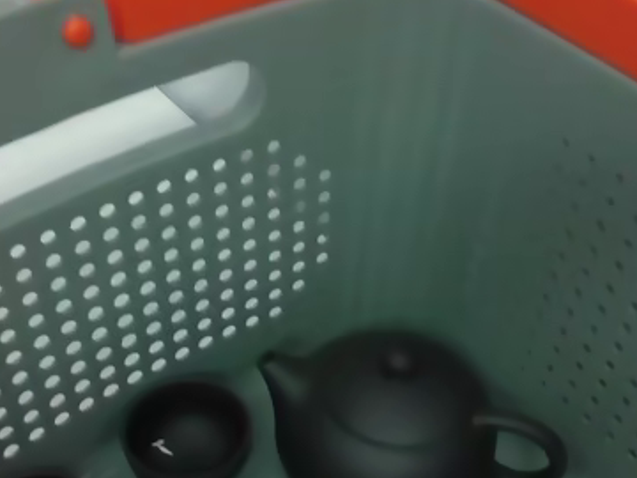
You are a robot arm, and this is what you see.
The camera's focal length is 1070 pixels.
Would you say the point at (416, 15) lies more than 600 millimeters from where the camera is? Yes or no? No.
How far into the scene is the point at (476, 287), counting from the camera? 405 millimeters.
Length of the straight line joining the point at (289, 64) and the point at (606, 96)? 96 millimeters.
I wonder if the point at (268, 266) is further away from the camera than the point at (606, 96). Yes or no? Yes.
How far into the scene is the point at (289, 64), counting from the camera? 337 millimeters.
